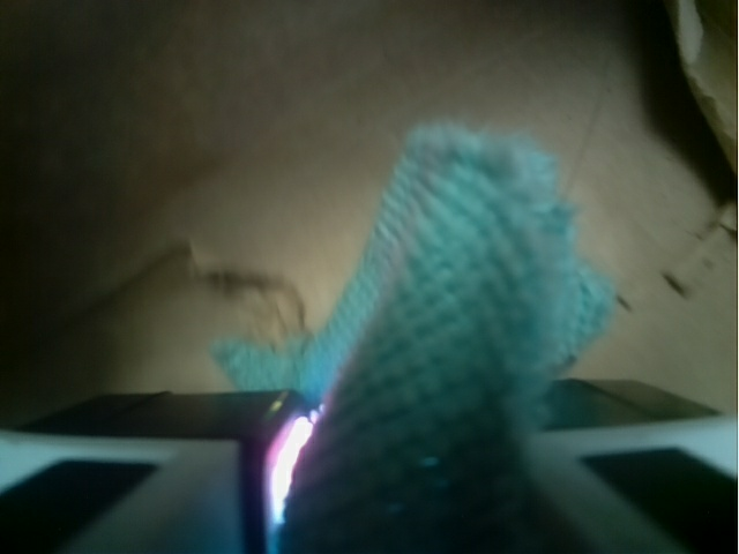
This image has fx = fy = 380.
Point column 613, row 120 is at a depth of 0.088m.
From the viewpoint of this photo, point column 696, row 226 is 0.082m away.
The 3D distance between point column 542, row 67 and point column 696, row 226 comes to 0.054m.
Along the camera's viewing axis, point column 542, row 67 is 0.092m out.
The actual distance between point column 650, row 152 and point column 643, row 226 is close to 0.020m.
